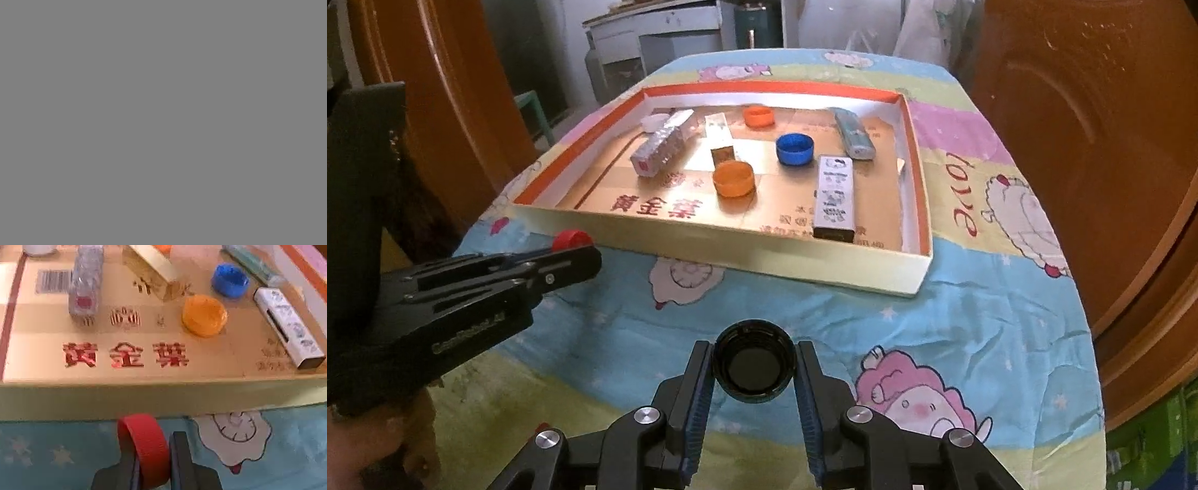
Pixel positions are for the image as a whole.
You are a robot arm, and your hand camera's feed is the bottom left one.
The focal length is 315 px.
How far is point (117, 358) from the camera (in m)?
0.18
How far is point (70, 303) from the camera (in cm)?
19.1
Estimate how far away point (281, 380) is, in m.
0.16
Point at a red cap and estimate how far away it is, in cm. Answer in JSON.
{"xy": [144, 449], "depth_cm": 10.4}
